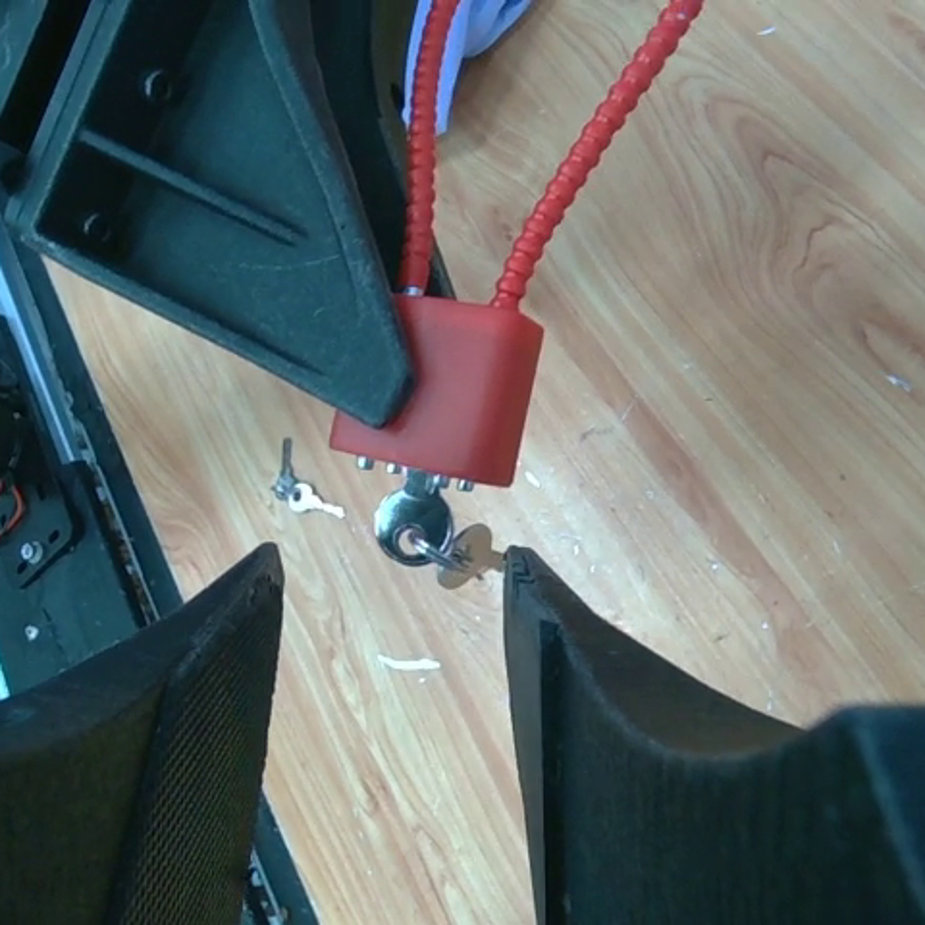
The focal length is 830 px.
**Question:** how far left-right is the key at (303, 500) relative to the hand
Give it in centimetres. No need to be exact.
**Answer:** left by 6

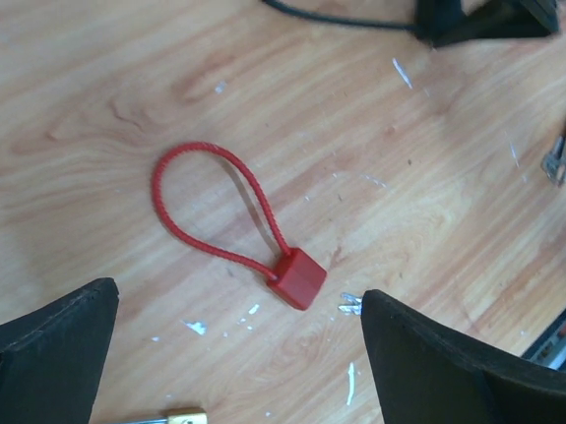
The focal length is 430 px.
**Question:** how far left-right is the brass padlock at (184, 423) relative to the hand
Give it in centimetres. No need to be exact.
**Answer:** left by 3

